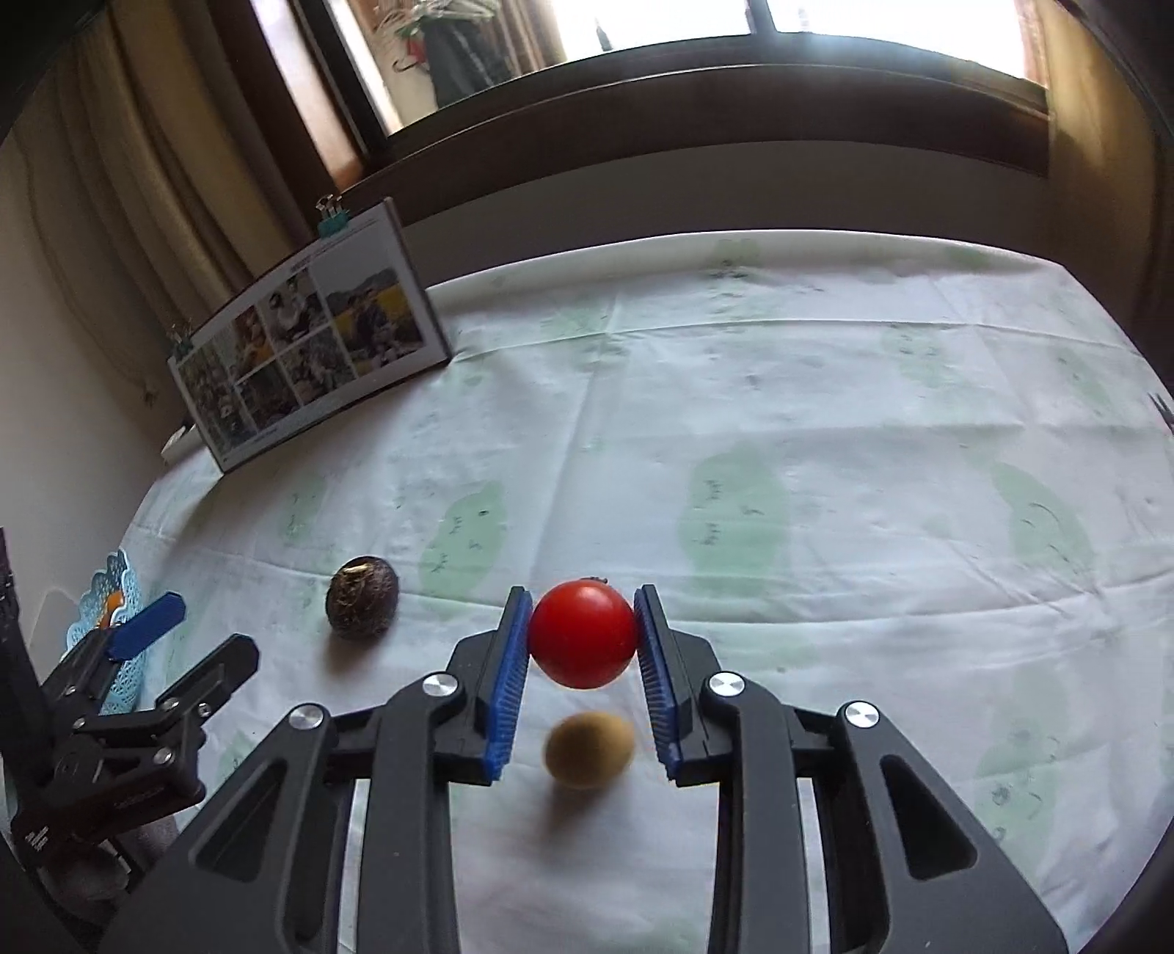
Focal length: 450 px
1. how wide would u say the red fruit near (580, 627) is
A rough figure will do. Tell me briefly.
Best guess: 3 cm.
